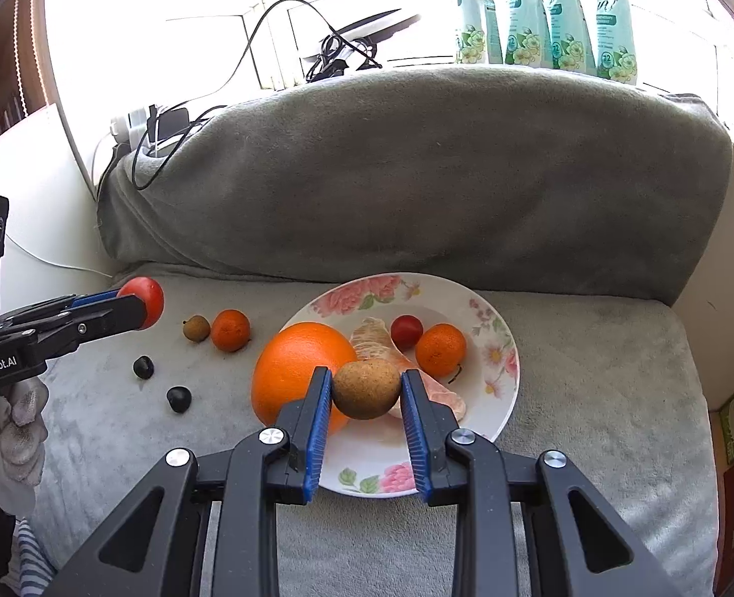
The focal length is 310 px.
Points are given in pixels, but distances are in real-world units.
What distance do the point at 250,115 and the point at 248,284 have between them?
0.657 ft

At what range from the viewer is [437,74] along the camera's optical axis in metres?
0.167

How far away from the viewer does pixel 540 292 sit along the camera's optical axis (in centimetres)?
25.9

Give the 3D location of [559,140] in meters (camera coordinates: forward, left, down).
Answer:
(0.162, -0.132, -0.107)

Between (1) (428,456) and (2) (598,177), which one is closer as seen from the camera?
(1) (428,456)

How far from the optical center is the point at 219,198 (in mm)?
264

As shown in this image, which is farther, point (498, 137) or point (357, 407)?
point (498, 137)

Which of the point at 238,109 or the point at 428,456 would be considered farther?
the point at 238,109

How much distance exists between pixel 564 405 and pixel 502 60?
0.371m

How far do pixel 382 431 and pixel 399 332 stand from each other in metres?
0.076

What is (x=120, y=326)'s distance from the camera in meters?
0.123

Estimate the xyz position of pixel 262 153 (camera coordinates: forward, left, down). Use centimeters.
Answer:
(22.6, 8.6, -12.0)

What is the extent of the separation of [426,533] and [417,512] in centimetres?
1.5

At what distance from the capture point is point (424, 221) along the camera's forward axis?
24.8cm

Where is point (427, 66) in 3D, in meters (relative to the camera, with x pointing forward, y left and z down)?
(0.174, -0.044, -0.165)

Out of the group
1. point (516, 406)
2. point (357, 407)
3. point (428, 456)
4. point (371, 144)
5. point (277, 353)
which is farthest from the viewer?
point (371, 144)

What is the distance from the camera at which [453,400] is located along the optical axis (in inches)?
7.09

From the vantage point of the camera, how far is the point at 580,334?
0.698 feet

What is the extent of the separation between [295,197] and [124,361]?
293 mm

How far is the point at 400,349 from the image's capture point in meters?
0.234

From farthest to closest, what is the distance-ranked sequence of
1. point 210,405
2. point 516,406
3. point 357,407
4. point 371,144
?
1. point 210,405
2. point 371,144
3. point 516,406
4. point 357,407

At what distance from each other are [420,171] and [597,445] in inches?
9.23

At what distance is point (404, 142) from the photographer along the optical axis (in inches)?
8.03
